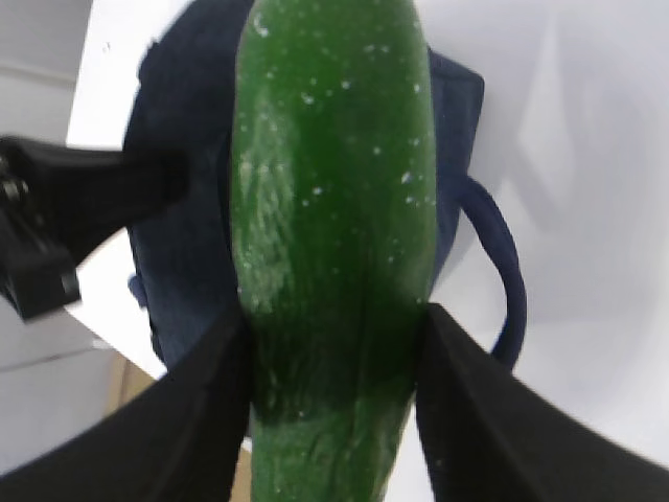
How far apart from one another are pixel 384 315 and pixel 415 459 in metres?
0.346

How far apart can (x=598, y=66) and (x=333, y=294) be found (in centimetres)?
30.8

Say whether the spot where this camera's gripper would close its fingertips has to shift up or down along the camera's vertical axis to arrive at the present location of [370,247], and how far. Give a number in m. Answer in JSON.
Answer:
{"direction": "up", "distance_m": 0.022}

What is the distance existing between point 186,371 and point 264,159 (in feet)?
0.129

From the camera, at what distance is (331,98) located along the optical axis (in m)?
0.089

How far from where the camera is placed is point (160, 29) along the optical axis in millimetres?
566

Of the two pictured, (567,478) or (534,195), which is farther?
(534,195)

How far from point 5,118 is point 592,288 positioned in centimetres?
91.7

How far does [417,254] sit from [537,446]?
43mm

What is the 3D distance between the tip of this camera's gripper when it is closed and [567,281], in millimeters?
268

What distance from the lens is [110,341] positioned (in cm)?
62.4

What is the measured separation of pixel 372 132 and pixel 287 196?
1.9 cm

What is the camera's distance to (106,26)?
2.041 ft

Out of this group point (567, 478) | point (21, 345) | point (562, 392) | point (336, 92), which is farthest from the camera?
point (21, 345)

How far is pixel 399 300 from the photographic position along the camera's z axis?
103 millimetres

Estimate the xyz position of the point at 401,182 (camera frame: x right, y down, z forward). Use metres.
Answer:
(0.012, -0.009, 0.095)

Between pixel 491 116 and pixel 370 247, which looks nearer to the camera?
pixel 370 247

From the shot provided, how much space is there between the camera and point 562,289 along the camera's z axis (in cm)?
34.3

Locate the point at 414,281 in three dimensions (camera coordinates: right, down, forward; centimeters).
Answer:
(1.6, 1.0, 10.4)

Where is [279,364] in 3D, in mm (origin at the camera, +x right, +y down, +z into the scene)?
(-12, 28, 107)

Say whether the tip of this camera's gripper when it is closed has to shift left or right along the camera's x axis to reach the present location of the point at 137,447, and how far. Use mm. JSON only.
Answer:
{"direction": "left", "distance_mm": 25}

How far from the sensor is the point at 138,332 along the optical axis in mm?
593

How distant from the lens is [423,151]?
0.325 feet

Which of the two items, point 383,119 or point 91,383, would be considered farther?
point 91,383

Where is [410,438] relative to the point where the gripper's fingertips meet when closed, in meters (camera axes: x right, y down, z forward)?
(0.059, 0.138, 0.286)

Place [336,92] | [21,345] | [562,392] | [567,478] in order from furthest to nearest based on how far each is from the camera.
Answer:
1. [21,345]
2. [562,392]
3. [336,92]
4. [567,478]

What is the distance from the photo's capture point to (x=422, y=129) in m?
0.098
